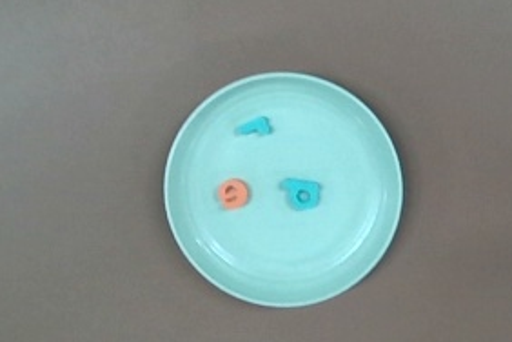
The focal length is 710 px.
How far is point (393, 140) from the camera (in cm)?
61.1
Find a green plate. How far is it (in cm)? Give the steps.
Location: (362, 213)
Edges: (199, 105), (367, 274)
Apparent size = sqrt((367 - 199)**2 + (274 - 105)**2) = 238 px
Real size ~ 20.1 cm
Distance = focal length * real size / apparent size = 710 * 20.1 / 238 = 60.0 cm
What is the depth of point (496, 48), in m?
0.602
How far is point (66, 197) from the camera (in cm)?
61.1
